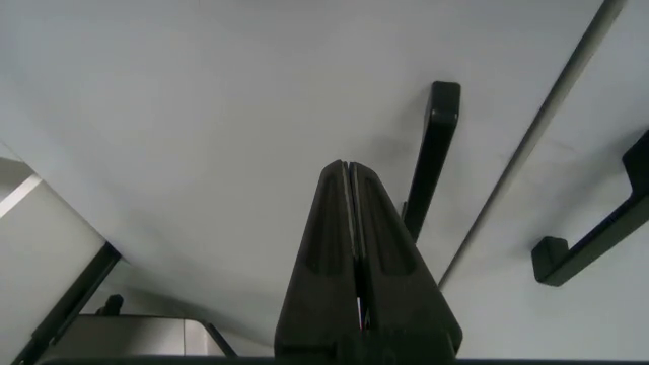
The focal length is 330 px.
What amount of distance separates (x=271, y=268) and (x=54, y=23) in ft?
0.848

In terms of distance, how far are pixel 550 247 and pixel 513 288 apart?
6.7cm

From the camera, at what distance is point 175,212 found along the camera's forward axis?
0.300m

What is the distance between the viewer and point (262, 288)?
40.2cm

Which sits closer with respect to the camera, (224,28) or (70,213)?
(224,28)

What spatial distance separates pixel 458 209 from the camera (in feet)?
0.635

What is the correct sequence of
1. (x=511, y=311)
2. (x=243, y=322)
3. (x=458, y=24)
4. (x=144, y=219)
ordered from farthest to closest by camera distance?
(x=243, y=322)
(x=144, y=219)
(x=511, y=311)
(x=458, y=24)

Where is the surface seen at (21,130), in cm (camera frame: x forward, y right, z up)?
(25.8, -23.7, 3.8)

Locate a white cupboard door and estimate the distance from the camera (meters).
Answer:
[203,121], 0.193 meters

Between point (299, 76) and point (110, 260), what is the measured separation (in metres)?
0.431

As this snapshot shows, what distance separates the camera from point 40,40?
17.5 cm

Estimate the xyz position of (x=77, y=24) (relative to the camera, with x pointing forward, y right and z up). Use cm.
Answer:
(16.1, -12.1, 7.5)

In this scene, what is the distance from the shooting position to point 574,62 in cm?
11.9

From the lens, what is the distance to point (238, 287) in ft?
1.393

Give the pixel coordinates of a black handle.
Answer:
(431, 161)

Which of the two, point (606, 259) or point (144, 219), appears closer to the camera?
point (606, 259)

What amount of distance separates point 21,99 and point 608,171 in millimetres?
343

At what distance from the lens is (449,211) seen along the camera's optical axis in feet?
0.645

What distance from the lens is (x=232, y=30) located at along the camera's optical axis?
0.469 feet
